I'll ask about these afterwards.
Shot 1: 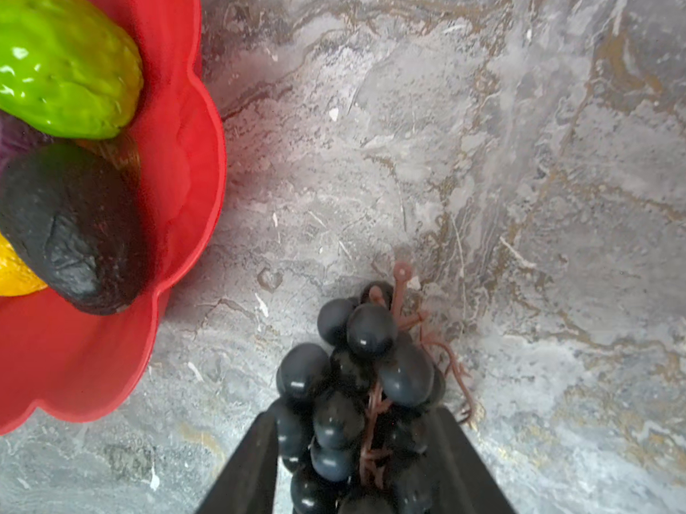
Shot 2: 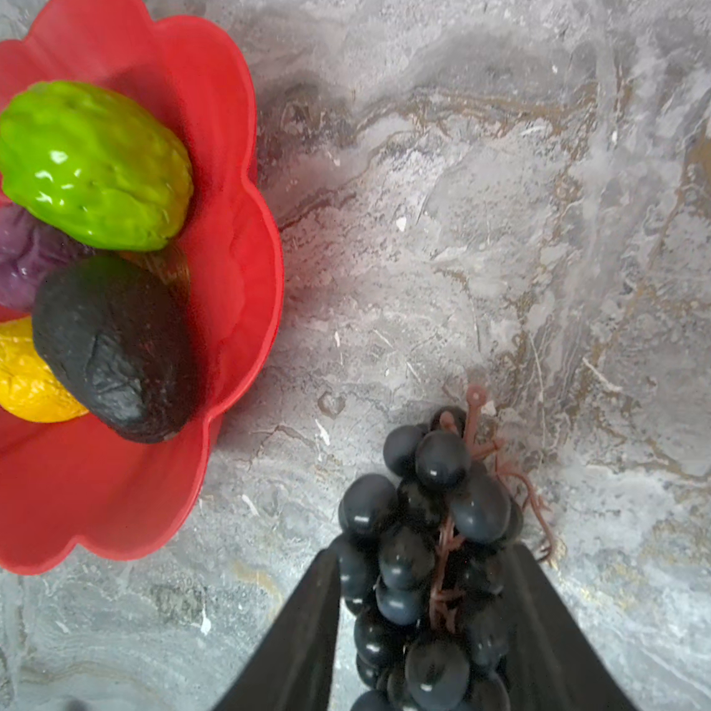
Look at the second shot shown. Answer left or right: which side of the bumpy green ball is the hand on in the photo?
right

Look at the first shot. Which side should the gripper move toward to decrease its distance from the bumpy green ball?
left

